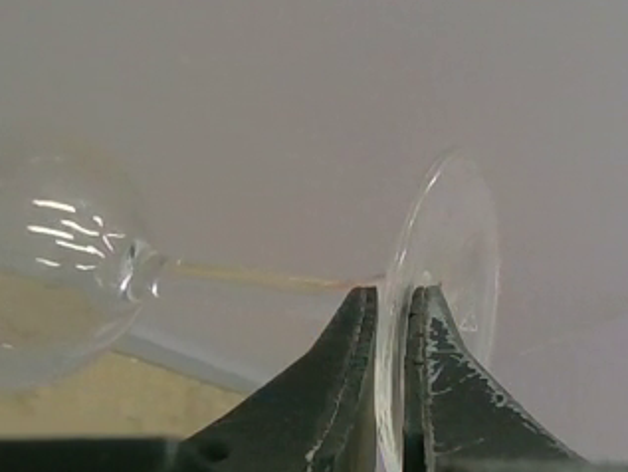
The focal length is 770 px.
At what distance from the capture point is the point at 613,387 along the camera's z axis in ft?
3.21

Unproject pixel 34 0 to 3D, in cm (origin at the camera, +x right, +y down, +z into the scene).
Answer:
(-17.3, -14.8, 50.4)

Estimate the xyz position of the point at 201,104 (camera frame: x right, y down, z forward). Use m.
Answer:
(-0.083, -0.100, 0.597)

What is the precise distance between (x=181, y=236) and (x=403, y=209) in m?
0.21

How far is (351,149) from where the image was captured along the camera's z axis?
2.158ft

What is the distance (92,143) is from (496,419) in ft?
1.90

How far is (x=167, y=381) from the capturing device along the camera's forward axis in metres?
0.88

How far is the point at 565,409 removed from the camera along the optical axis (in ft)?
3.31

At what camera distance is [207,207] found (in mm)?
706

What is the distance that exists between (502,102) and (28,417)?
48.6 centimetres

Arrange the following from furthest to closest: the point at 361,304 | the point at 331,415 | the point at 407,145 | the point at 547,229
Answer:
the point at 547,229
the point at 407,145
the point at 361,304
the point at 331,415

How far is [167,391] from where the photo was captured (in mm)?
871

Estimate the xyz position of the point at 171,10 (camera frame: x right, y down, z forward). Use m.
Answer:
(-0.093, -0.149, 0.518)

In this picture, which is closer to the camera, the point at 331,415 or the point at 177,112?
the point at 331,415

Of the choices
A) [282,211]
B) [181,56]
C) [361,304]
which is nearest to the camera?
[361,304]

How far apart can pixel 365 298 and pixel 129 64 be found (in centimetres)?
46.1

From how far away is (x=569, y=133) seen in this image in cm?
66.4

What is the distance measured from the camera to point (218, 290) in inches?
32.43

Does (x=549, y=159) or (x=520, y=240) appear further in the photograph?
(x=520, y=240)

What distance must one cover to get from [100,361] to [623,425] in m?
0.63

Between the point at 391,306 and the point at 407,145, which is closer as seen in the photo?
the point at 391,306

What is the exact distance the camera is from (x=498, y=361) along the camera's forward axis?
3.548ft

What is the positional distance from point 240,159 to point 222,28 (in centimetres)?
14.3
